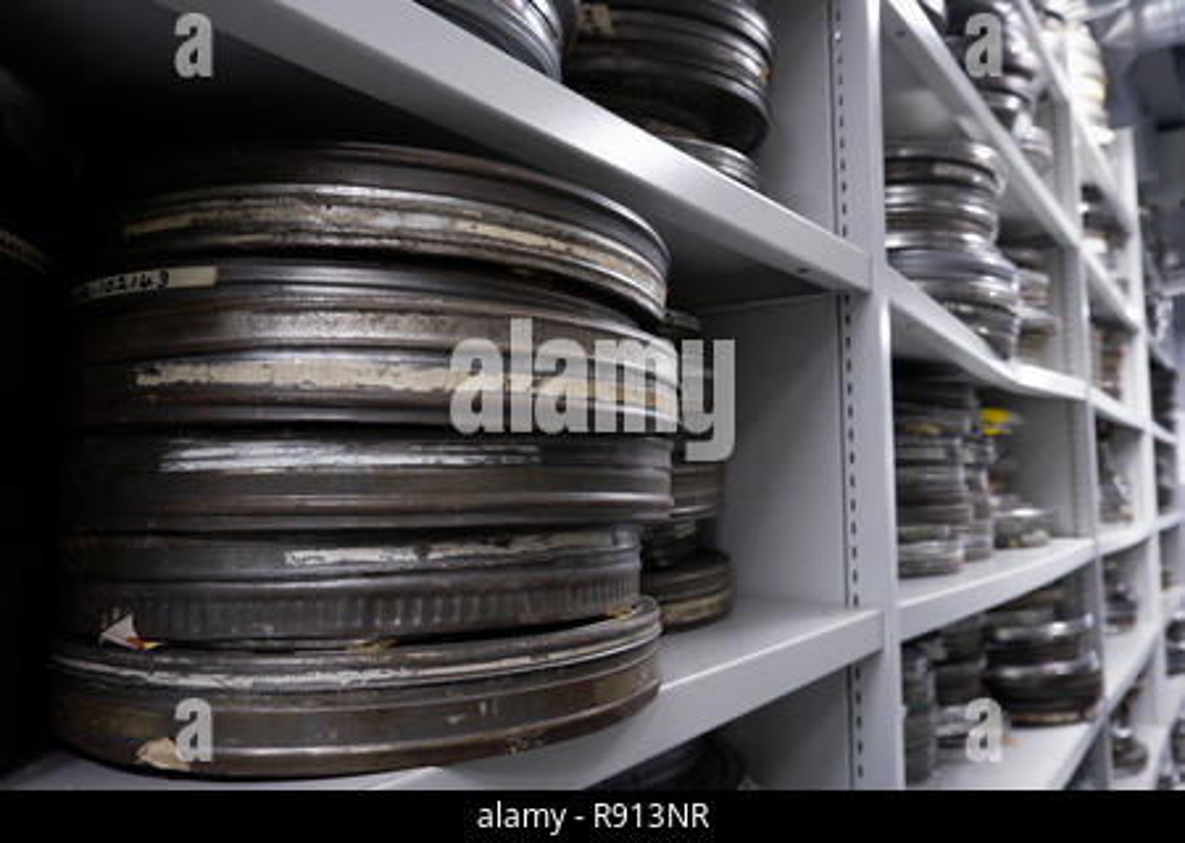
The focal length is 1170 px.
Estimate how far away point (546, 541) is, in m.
0.57
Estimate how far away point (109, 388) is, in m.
0.53
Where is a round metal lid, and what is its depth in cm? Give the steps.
Pixel: (356, 699)
Edges: (56, 720), (657, 683)
Size in the image = sqrt((657 - 56)^2 + (720 - 683)^2) = 602 px
Real size ≈ 26.4 cm
Depth = focal length * real size / size in the image = 1170 * 26.4 / 602 = 51.3 cm
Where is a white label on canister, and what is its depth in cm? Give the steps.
Pixel: (148, 283)
Edges: (72, 293), (217, 272)
Size in the image = sqrt((217 - 72)^2 + (293 - 272)^2) = 147 px
Real size ≈ 6.6 cm
Depth = focal length * real size / size in the image = 1170 * 6.6 / 147 = 52.5 cm
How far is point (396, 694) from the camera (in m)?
0.51
